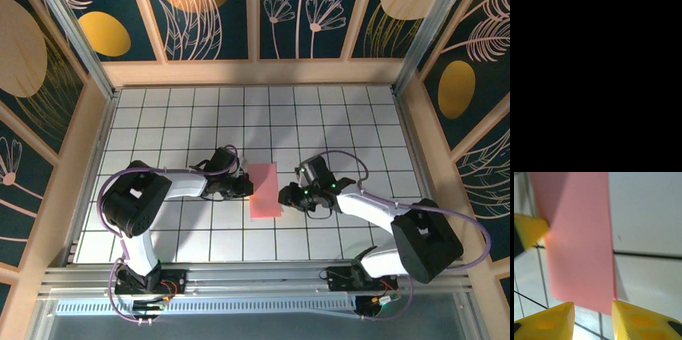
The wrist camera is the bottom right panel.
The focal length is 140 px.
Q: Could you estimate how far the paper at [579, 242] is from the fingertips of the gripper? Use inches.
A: 2.8 inches.
